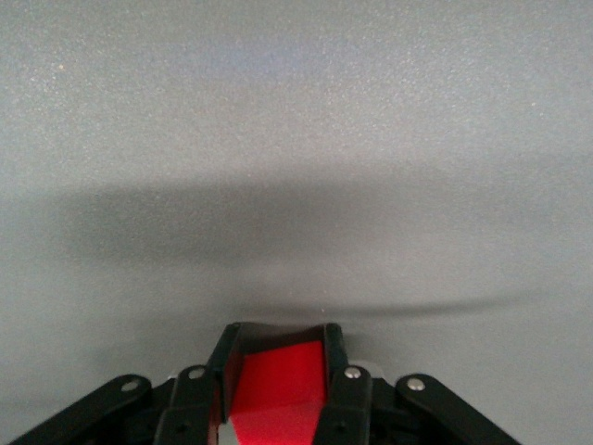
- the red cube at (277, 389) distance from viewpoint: 5 inches
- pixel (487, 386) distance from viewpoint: 6 inches
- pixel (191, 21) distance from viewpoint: 5 inches
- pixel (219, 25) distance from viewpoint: 5 inches
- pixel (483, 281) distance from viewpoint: 6 inches
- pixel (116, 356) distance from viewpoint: 6 inches
